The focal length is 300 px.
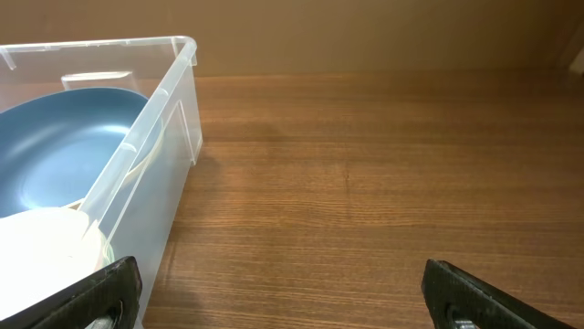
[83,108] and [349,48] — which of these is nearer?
[83,108]

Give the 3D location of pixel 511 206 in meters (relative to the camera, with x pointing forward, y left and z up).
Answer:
(0.318, -0.241, -0.046)

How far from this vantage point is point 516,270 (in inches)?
10.25

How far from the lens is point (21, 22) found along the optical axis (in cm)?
54.6

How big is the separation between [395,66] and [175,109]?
463 mm

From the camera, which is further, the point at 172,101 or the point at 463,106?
the point at 463,106

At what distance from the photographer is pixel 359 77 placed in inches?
22.87

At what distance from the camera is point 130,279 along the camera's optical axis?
0.088 m

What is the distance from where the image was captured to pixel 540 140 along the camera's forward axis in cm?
40.7

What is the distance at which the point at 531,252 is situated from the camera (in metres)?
0.274

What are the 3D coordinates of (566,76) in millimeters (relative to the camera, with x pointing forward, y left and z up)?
(558, -526, 165)

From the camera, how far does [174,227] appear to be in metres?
0.310

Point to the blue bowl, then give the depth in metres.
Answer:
(63, 150), 0.357 metres

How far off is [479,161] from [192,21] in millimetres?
523

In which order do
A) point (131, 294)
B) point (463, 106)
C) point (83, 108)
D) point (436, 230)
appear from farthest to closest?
point (463, 106) → point (83, 108) → point (436, 230) → point (131, 294)

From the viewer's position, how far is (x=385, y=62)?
585 millimetres

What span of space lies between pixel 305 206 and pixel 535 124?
1.250 feet

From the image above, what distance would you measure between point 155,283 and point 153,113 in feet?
0.492
